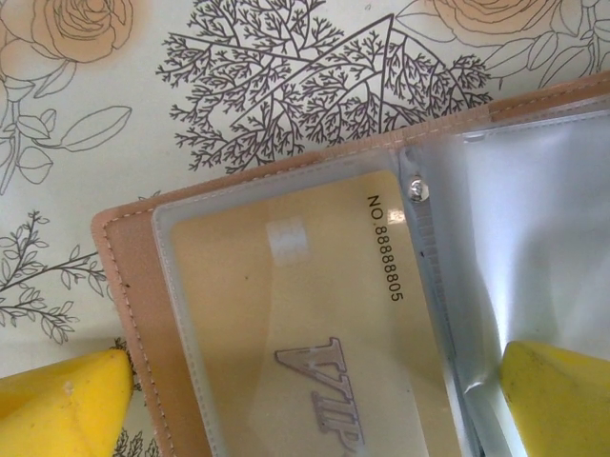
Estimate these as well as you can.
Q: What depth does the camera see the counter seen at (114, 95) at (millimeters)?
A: 96 millimeters
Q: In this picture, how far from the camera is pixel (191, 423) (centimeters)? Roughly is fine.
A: 9 centimeters
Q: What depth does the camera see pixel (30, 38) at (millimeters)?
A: 96 millimeters
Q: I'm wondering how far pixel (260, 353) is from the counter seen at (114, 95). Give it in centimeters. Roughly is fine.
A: 8 centimeters
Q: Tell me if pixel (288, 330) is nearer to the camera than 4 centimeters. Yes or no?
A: No
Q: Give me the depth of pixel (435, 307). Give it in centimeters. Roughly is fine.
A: 9 centimeters
